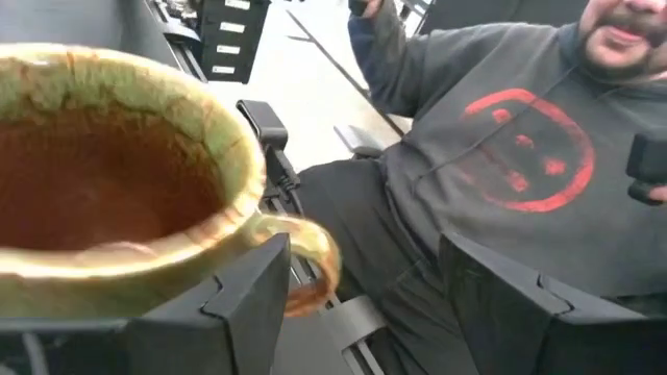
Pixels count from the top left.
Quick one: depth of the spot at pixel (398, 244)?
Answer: Around 55.3 centimeters.
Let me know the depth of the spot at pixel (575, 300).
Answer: 6.2 centimeters.
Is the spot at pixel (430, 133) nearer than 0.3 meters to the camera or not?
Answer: no
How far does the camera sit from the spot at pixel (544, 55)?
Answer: Estimated at 45.3 centimeters.
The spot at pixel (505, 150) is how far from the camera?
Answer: It's about 46.9 centimeters away.
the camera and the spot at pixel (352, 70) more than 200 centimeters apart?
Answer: yes
